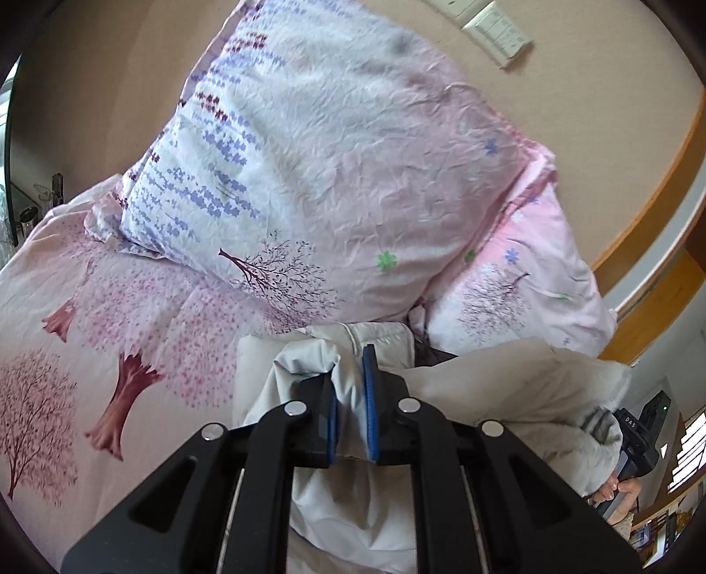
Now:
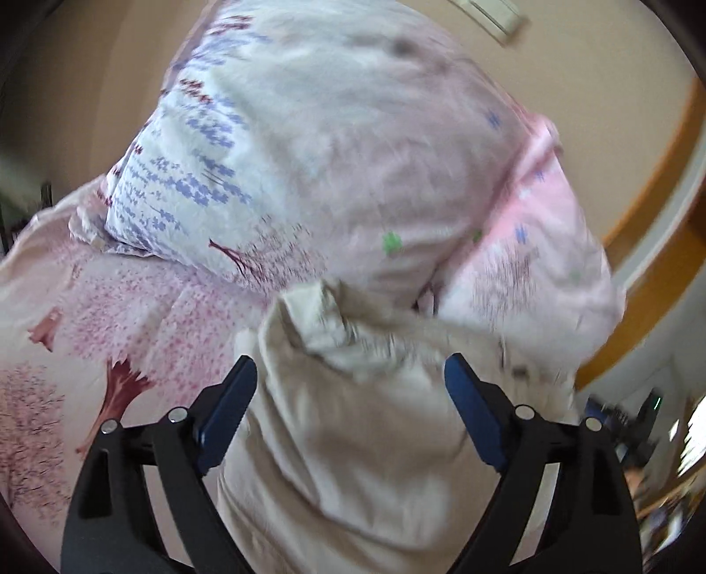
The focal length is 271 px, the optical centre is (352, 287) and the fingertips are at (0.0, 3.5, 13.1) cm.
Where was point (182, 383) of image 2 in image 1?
[188, 378]
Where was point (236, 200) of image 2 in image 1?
[246, 214]
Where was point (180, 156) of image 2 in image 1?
[196, 168]
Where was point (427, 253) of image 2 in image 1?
[420, 271]
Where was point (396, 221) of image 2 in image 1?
[393, 242]
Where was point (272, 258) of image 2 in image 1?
[277, 269]
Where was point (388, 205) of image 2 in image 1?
[386, 226]
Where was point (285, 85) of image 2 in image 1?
[296, 108]
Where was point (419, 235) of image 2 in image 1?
[414, 254]
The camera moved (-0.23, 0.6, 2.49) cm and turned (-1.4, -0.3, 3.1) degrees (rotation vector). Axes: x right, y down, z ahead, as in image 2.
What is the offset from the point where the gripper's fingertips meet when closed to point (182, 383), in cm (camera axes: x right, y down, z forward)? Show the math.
Match in image 1: (188, 378)
Lens distortion: too large to triangulate
Estimated depth ≈ 18.4 cm
Right of the camera ≈ -14.2 cm
Down from the camera ≈ 8.1 cm
From the fingertips = (right, down, depth) - fingertips = (-14.2, 8.1, 18.4) - (0.0, 3.5, 13.1) = (-14.2, 4.6, 5.3) cm
Between the fingers? no
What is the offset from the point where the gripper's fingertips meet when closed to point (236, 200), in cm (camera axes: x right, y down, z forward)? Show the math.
Match in image 1: (246, 214)
Lens distortion: too large to triangulate
Estimated depth ≈ 21.5 cm
Right of the camera ≈ -10.2 cm
Down from the camera ≈ -7.7 cm
From the fingertips = (right, down, depth) - fingertips = (-10.2, -7.7, 21.5) - (0.0, 3.5, 13.1) = (-10.2, -11.2, 8.4) cm
Between the fingers? no
